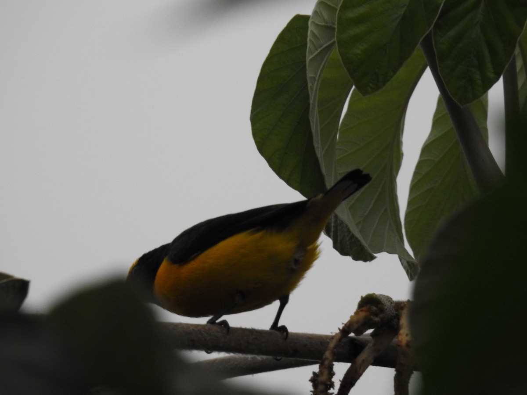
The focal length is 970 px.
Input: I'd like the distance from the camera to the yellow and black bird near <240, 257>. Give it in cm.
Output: 39.3 centimeters
